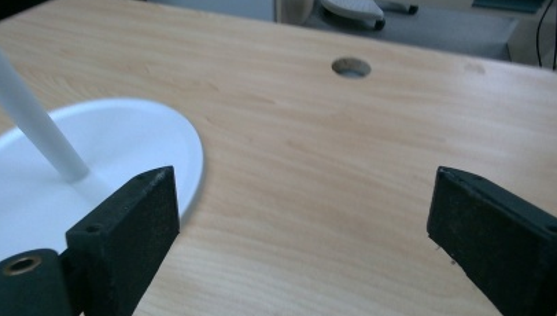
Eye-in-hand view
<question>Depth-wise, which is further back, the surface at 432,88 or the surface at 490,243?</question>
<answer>The surface at 432,88.</answer>
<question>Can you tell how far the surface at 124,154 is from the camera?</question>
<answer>Around 0.265m.</answer>
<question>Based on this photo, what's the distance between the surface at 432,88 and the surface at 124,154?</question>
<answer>Around 0.337m.</answer>
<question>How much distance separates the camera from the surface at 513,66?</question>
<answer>Around 0.378m.</answer>
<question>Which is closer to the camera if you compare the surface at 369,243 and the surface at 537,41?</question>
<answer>The surface at 369,243.</answer>
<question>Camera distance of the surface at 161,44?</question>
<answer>Around 0.423m.</answer>
